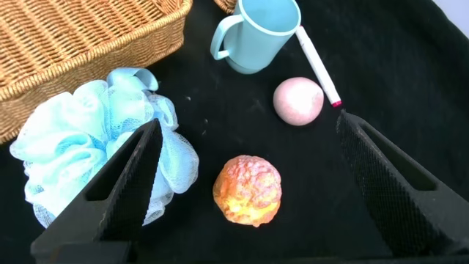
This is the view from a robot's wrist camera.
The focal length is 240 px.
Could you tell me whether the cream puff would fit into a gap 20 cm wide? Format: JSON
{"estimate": true}
